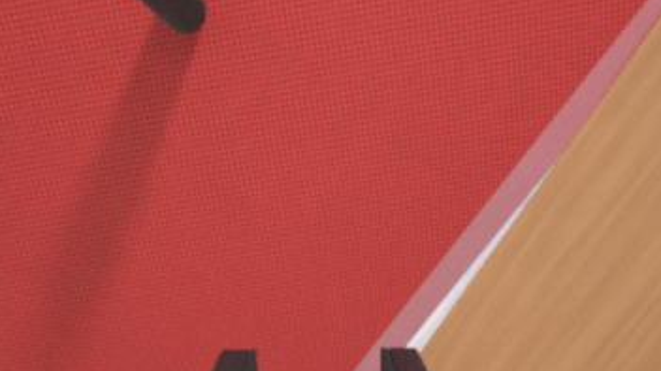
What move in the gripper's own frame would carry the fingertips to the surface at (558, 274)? To land the fingertips on the surface at (558, 274), translate the gripper 10.3 cm to the right, 2.7 cm up and 2.5 cm forward.
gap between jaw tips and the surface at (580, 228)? Measured at the fingertips, my distance to the surface at (580, 228) is 12.3 cm.
